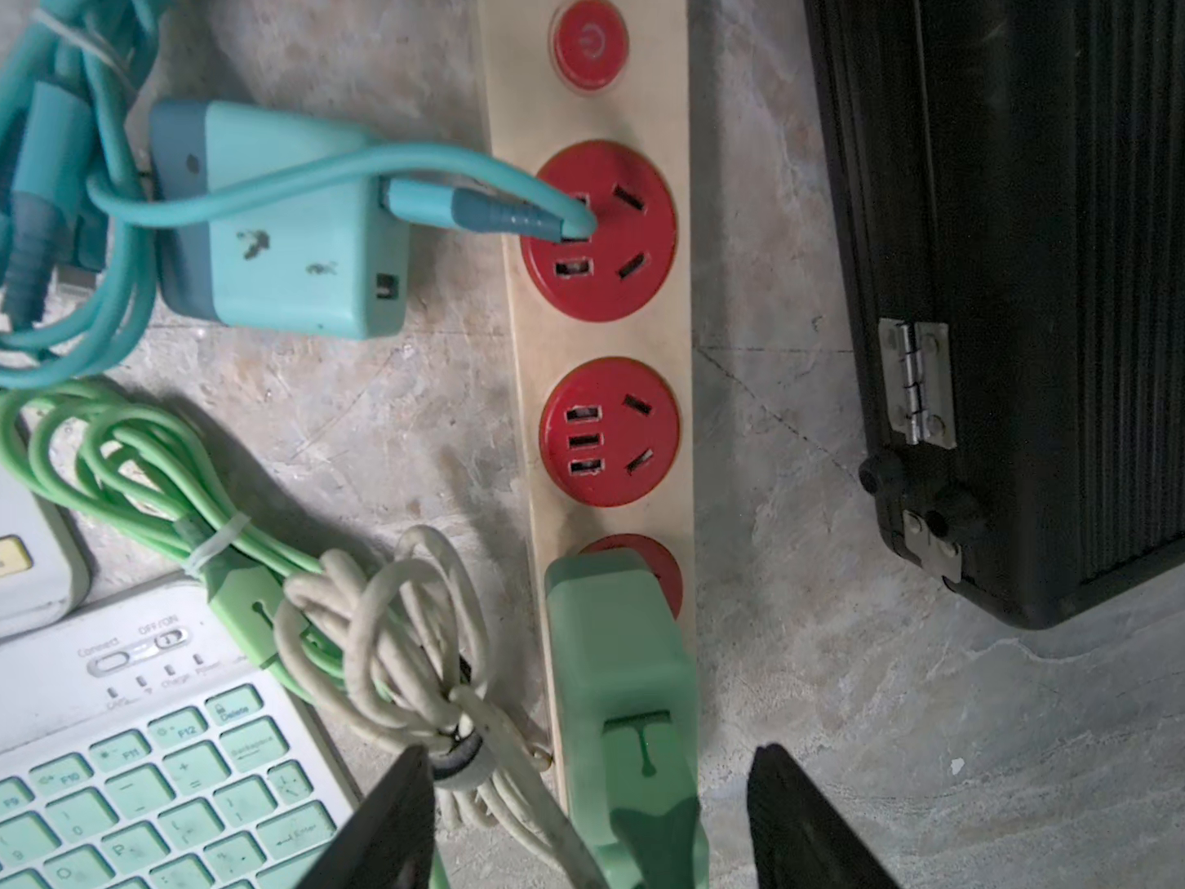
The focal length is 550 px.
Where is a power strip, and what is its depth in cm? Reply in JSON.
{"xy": [584, 58], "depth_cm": 11.8}
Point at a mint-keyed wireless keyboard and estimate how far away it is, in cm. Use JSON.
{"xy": [122, 841], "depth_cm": 17.0}
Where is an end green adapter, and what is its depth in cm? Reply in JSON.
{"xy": [628, 701], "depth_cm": 10.0}
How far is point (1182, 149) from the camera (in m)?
0.116
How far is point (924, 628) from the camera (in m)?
0.224
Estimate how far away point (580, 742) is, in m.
0.101
